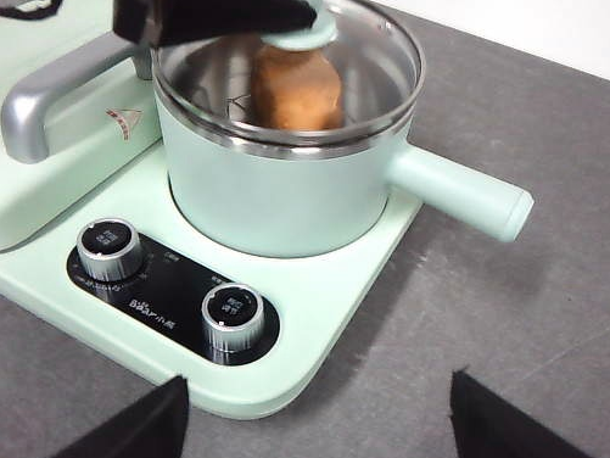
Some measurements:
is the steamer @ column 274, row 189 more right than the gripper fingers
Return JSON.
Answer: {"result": false}
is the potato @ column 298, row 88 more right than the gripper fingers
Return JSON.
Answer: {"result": false}
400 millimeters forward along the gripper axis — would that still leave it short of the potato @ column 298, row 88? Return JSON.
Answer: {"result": false}
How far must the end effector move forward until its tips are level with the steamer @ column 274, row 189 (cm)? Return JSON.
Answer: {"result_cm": 18.7}
